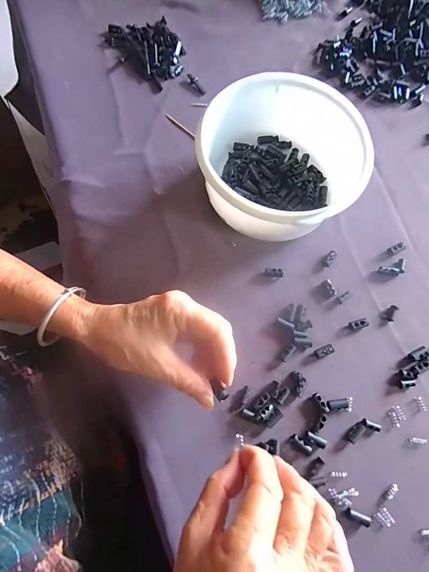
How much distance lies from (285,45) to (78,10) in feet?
0.931

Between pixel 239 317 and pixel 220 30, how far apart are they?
0.396 meters

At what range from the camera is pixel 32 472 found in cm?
26.3

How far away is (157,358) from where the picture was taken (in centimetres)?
22.9

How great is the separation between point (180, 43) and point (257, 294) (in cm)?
34.8

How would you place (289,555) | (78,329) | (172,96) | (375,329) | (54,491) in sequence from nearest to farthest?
(289,555), (78,329), (54,491), (375,329), (172,96)

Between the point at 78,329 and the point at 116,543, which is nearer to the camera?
the point at 78,329

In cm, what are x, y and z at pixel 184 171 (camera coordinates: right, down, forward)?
(-3.5, -13.4, 36.3)

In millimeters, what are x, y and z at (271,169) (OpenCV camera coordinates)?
(64, -131, 347)

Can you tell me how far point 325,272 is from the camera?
0.329 metres

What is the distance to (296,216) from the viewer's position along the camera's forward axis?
265 millimetres

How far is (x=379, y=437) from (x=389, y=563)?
0.311ft

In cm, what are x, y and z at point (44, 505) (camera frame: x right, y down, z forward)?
(-14.1, 18.2, 25.5)

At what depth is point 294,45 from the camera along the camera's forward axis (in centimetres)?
42.1

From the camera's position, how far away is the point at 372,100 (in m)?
0.396

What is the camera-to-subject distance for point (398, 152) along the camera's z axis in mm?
379

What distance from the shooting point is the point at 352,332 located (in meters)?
0.311

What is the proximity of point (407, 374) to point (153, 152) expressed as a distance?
1.193 feet

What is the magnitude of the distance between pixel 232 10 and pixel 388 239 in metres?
0.379

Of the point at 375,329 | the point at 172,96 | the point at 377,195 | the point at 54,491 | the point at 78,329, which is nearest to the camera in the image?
the point at 78,329

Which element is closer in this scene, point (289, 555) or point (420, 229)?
point (289, 555)

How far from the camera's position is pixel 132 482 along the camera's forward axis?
0.362 m

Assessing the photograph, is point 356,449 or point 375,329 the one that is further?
point 375,329
